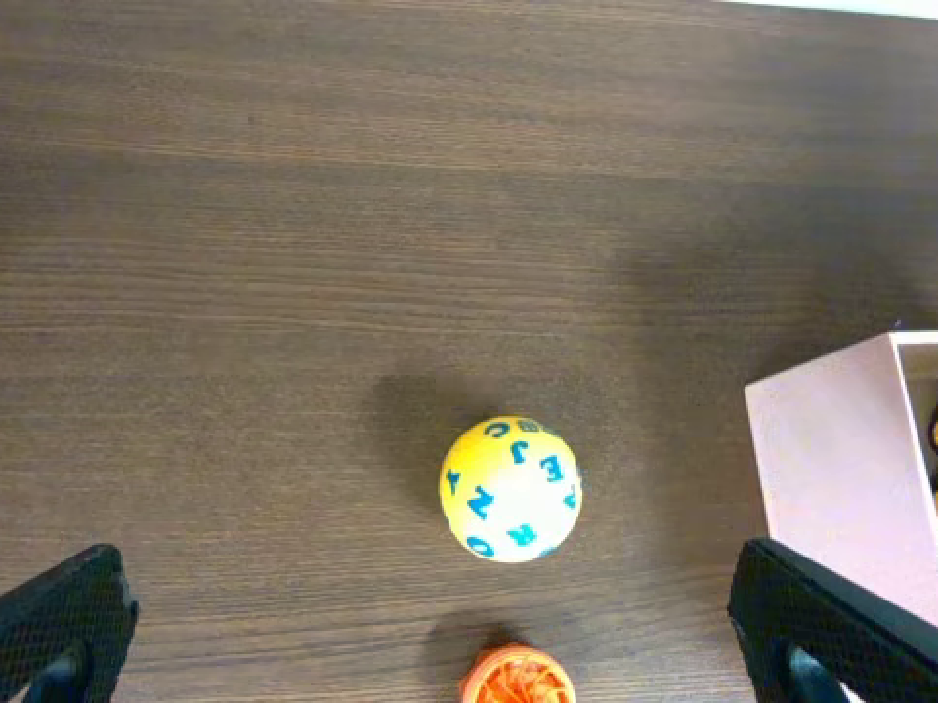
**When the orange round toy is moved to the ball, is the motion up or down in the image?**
Up.

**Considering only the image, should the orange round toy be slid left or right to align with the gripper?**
Left.

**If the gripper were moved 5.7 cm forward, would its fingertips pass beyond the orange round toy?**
No.

